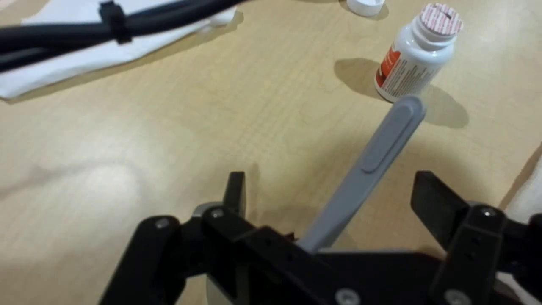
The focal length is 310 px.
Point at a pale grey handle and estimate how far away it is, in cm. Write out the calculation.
Position in the image: (405, 115)
Opposite edges: (352, 167), (376, 184)
Span in the image = sqrt((376 - 352)^2 + (184 - 167)^2) = 29 px
True span ≈ 1.5 cm
Depth = focal length * true span / span in the image = 310 * 1.5 / 29 = 16.0 cm
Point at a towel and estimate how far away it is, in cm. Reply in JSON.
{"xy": [40, 74], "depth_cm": 28.5}
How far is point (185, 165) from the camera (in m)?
0.276
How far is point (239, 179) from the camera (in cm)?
15.1
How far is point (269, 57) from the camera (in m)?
0.342
